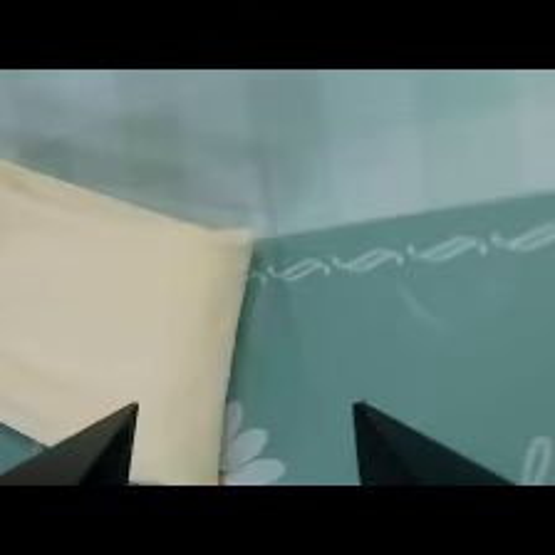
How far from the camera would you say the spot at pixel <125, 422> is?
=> The camera is 175 mm from the spot at pixel <125, 422>.
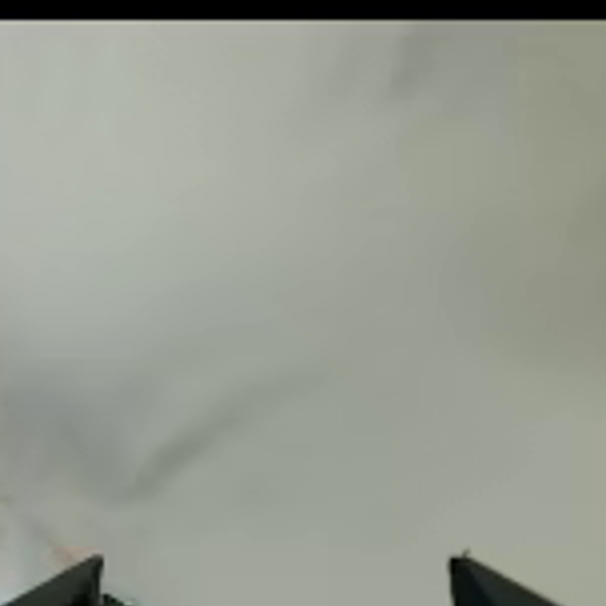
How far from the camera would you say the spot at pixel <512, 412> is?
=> The camera is 242 mm from the spot at pixel <512, 412>.
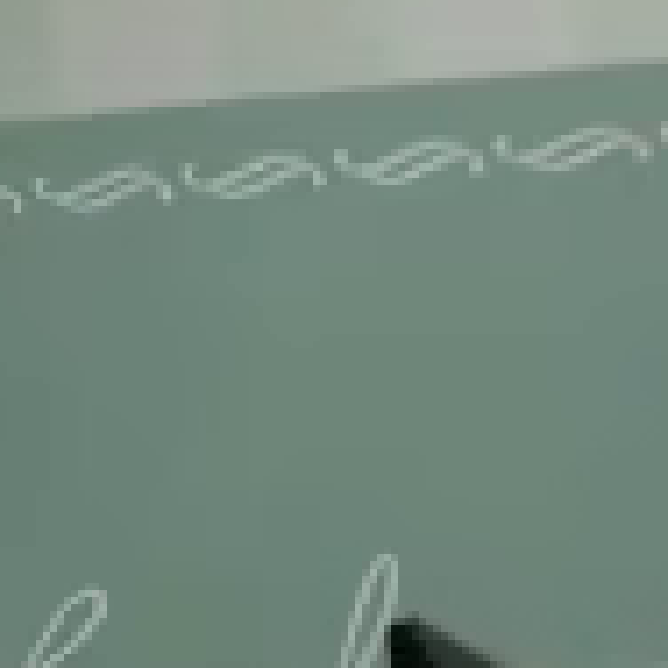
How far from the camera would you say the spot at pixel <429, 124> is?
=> The camera is 378 mm from the spot at pixel <429, 124>.
